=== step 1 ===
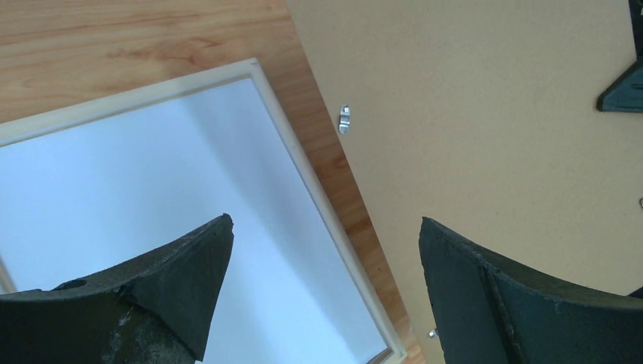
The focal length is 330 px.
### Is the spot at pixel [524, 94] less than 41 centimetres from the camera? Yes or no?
Yes.

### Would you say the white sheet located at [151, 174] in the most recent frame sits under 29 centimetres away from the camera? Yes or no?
No.

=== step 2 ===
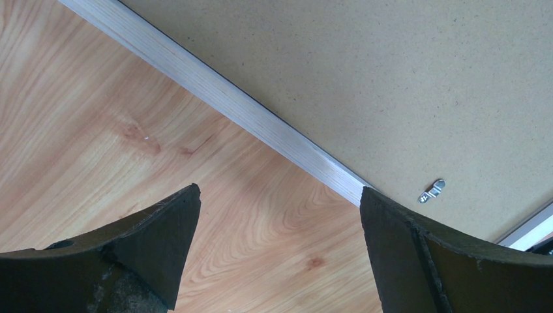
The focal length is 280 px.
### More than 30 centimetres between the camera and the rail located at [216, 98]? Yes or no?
No.

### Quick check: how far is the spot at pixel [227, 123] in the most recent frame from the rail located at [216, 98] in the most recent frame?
Estimated: 1.8 centimetres.

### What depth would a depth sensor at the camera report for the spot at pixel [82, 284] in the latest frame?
The depth is 6.0 centimetres.

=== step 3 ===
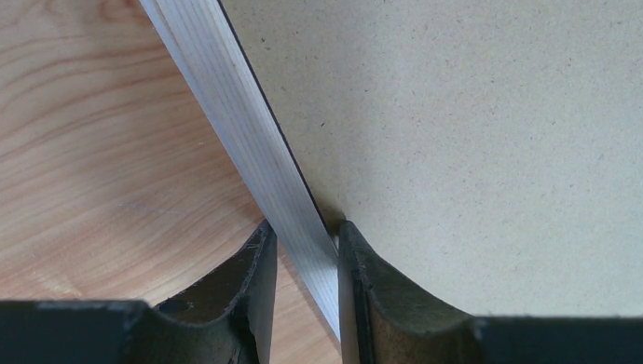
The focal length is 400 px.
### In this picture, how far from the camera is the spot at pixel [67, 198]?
Looks like 12.4 centimetres.

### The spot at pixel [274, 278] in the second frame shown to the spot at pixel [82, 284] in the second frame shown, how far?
roughly 20.4 centimetres

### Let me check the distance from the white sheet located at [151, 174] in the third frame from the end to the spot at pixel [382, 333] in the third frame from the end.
Estimated: 35.0 centimetres.

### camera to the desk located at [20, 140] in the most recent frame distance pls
The depth is 11.0 centimetres.

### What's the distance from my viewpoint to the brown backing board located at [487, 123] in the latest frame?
I'd estimate 14.5 centimetres.

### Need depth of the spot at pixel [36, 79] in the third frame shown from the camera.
Depth: 10.3 centimetres.

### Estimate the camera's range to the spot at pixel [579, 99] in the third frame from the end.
It's about 31.1 centimetres away.

